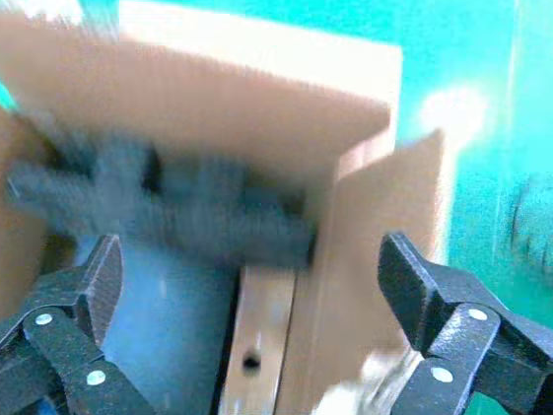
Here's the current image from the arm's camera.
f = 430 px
pixel (159, 379) camera distance ... 40.0 centimetres
pixel (282, 324) camera distance ... 40.8 centimetres
pixel (268, 315) camera distance ... 40.7 centimetres
pixel (216, 305) camera distance ... 41.6 centimetres
pixel (502, 115) camera distance ... 52.2 centimetres
pixel (168, 402) camera distance ... 39.9 centimetres
viewer distance to pixel (159, 322) ... 40.6 centimetres
